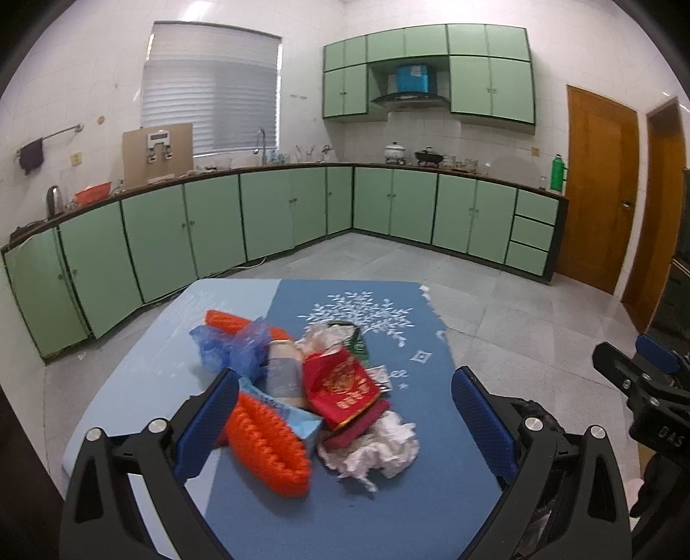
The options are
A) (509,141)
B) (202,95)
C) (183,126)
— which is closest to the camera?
(183,126)

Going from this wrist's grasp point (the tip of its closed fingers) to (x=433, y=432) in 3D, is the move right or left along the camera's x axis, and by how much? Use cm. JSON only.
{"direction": "right", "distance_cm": 10.2}

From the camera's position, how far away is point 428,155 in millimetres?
2168

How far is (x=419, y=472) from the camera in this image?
22.0cm

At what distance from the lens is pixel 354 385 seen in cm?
28.0

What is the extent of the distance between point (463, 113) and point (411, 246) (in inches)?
54.50

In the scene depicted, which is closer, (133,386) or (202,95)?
(133,386)

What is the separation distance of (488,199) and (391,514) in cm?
223.8

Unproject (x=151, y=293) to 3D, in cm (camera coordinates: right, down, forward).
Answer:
(-123.2, -0.2, 134.6)

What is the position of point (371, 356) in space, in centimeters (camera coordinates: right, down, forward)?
(3.9, 9.5, 39.4)

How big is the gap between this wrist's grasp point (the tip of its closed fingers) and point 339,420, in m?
0.131

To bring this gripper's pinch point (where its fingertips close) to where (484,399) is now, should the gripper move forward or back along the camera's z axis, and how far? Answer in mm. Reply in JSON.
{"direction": "back", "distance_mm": 50}

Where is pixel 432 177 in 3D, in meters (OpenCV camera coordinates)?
(0.763, -1.019, 2.078)

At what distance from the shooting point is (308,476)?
17.5 centimetres

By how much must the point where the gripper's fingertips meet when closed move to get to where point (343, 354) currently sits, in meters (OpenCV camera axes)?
(-0.002, 0.028, 0.137)

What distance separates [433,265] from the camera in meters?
2.052

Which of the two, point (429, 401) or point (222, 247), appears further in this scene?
point (222, 247)

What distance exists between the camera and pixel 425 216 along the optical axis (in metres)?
2.274

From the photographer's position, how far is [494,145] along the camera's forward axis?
1992 millimetres

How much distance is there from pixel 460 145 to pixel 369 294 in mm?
2496

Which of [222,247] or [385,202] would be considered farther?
[385,202]

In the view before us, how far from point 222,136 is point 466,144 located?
2319mm

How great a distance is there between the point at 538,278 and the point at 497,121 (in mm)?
1417

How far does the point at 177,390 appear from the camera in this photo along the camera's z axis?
303 mm

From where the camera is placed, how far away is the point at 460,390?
96mm

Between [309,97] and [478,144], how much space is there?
1869 mm

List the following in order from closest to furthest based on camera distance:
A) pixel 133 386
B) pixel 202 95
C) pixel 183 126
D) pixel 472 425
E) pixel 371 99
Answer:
pixel 472 425 → pixel 133 386 → pixel 183 126 → pixel 202 95 → pixel 371 99
